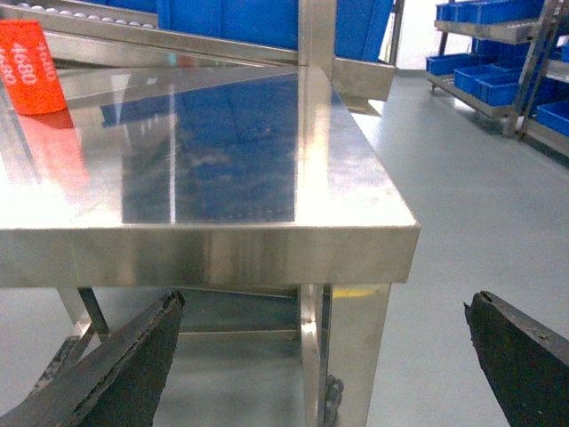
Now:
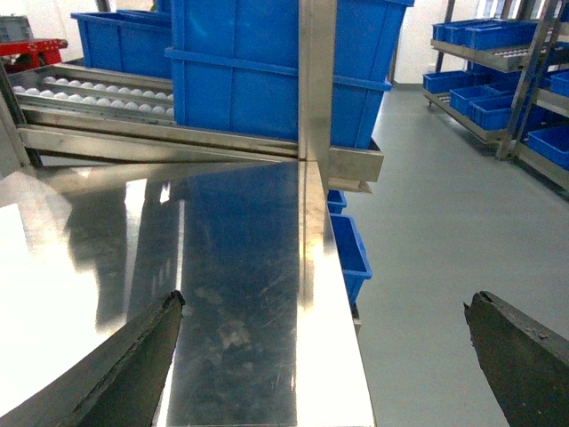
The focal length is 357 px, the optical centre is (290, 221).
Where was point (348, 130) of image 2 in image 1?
[354, 40]
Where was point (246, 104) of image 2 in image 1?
[239, 6]
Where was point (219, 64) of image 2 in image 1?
out of view
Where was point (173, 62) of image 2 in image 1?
out of view
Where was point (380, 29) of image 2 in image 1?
out of view
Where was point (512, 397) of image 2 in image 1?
on the gripper
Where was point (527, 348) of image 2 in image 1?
on the gripper
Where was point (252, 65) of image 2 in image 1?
out of view
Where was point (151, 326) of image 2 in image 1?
on the gripper
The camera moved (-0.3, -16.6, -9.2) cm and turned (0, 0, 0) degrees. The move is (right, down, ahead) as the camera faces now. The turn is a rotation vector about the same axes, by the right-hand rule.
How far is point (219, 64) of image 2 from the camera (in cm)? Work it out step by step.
In image 1: out of view, so can't triangulate
Estimated depth ~ 73.9 cm
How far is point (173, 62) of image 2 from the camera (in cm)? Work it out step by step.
In image 1: out of view, so can't triangulate
Estimated depth ~ 73.9 cm
